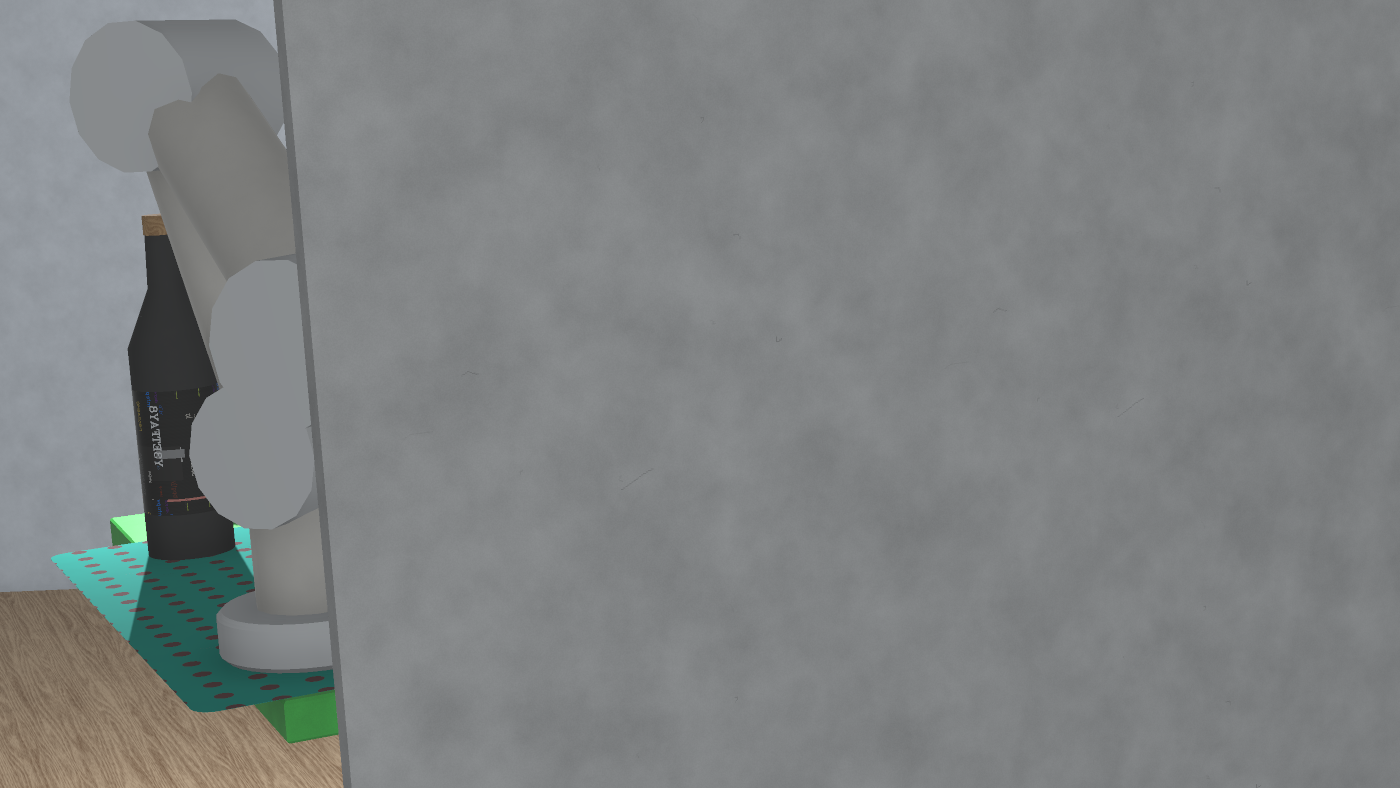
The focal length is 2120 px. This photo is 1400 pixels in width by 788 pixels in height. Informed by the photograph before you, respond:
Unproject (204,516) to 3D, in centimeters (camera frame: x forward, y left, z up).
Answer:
(186.0, 43.6, -10.8)

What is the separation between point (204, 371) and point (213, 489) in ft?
1.260

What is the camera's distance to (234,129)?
1418 mm

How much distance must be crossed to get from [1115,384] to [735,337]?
0.283 m

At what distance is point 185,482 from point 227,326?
0.589m

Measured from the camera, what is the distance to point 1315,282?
4.805ft

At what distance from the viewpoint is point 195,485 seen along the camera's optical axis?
1853mm

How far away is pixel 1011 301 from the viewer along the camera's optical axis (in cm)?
136.4

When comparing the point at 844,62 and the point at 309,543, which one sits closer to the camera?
the point at 844,62

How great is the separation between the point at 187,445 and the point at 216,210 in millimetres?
515

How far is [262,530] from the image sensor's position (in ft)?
4.914

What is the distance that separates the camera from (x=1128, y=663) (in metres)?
1.437

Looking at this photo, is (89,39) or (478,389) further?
(89,39)

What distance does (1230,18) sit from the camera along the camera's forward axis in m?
1.409

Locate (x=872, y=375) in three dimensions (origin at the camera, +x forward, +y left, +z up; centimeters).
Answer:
(132.8, -10.8, 1.2)

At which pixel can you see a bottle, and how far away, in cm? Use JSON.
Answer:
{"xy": [171, 410], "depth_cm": 183.8}

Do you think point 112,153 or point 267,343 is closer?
point 267,343

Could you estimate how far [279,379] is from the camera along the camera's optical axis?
1.287 metres
